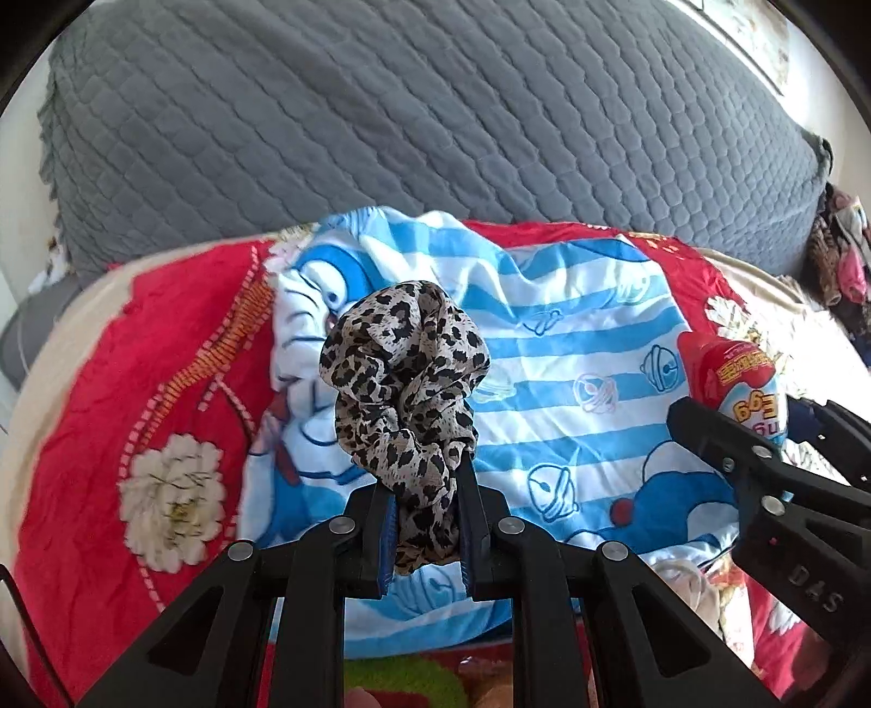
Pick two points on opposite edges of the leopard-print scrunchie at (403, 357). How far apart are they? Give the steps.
Physical span ≈ 4.7 cm
Opposite edges: (340, 445), (471, 410)
Apparent span = √((471 − 340)² + (445 − 410)²) = 136 px
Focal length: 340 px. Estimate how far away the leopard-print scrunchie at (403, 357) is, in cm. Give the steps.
Depth = focal length × physical span ÷ apparent span = 340 × 4.7 ÷ 136 = 11.8 cm
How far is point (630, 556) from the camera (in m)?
0.060
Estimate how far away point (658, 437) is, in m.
0.198
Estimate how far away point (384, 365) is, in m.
0.114
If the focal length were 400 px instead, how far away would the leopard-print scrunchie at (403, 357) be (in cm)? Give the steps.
Depth = focal length × physical span ÷ apparent span = 400 × 4.7 ÷ 136 = 13.8 cm
